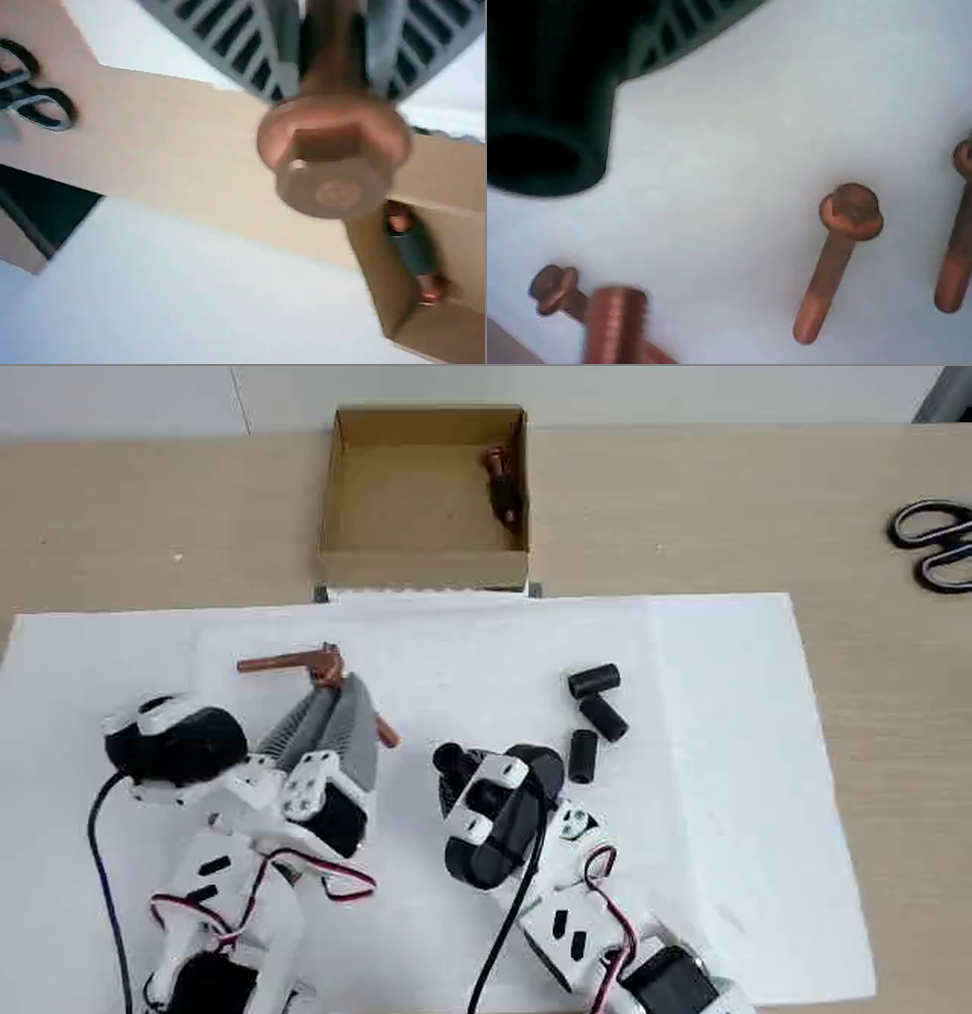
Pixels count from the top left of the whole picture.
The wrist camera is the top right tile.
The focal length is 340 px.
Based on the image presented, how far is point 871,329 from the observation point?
146 mm

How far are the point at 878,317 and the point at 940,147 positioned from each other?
2.92 inches

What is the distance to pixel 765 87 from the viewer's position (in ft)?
0.374

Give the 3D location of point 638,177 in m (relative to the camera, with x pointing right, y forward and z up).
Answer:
(-0.038, 0.131, 0.002)

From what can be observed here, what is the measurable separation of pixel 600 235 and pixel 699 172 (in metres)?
0.050

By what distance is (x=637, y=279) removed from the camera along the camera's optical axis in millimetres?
146

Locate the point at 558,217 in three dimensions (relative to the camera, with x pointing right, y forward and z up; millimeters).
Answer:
(-72, 138, -14)

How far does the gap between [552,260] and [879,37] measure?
14.8cm

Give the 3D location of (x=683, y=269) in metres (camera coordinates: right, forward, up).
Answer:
(-0.023, 0.143, -0.036)

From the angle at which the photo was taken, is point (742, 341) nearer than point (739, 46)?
No

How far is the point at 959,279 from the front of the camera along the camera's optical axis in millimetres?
119

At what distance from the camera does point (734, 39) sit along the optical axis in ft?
0.355

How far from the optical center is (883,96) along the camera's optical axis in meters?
0.110

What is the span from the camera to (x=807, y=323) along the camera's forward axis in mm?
134

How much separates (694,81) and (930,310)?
128 mm

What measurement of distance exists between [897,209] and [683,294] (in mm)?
93

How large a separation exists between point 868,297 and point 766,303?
4.2cm

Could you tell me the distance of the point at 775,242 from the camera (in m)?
0.135

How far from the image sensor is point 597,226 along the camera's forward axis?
13.9 centimetres
